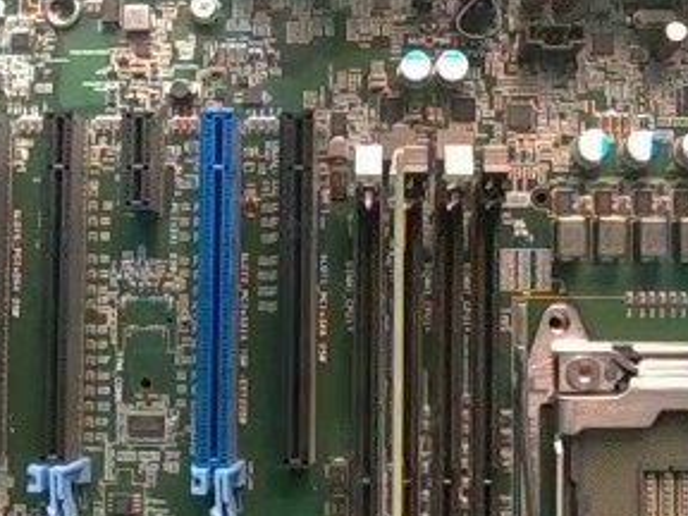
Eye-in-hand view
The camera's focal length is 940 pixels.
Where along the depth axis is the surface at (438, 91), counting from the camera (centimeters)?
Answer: The range from the camera to the surface at (438, 91) is 24.9 centimeters.
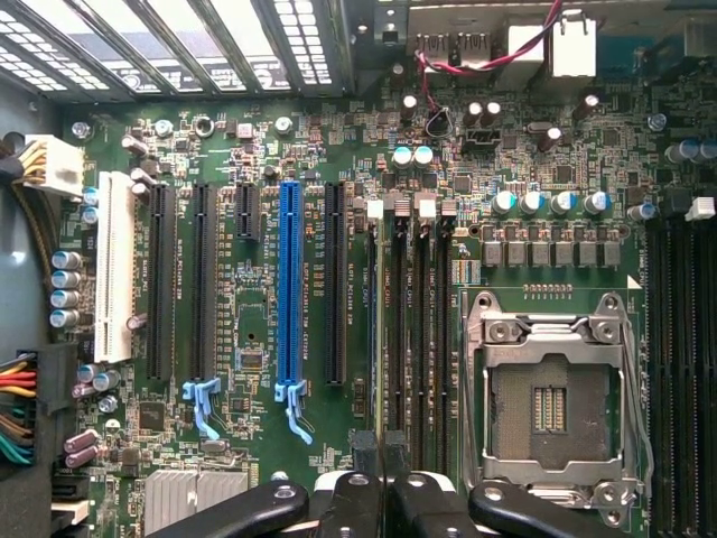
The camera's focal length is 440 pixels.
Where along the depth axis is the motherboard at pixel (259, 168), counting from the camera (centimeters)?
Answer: The range from the camera to the motherboard at pixel (259, 168) is 21.0 centimeters.
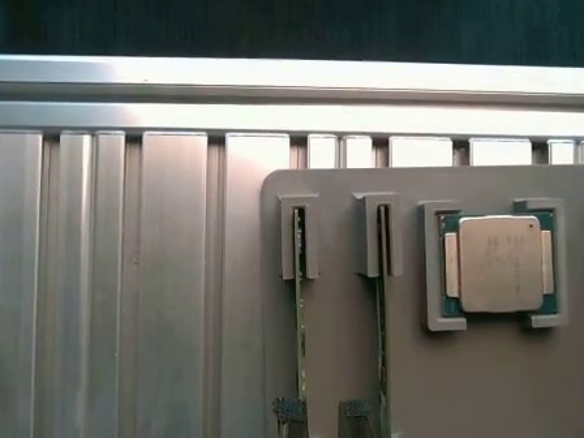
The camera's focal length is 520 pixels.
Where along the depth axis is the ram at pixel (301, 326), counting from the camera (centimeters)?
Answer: The range from the camera to the ram at pixel (301, 326) is 22.4 centimeters.
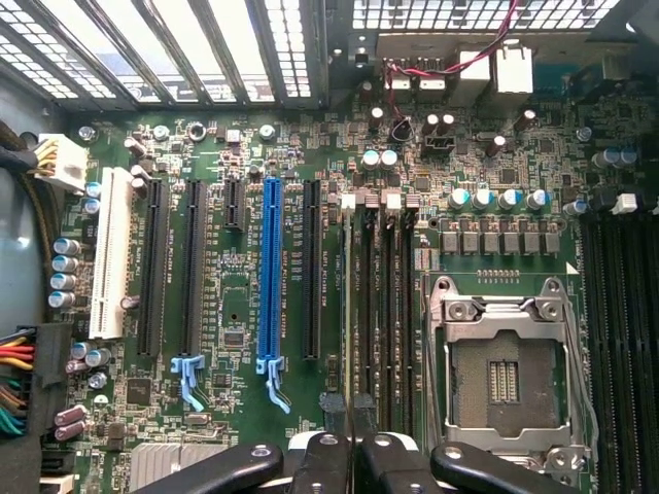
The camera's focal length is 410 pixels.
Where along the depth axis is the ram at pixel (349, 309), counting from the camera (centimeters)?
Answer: The range from the camera to the ram at pixel (349, 309) is 20.5 centimeters.
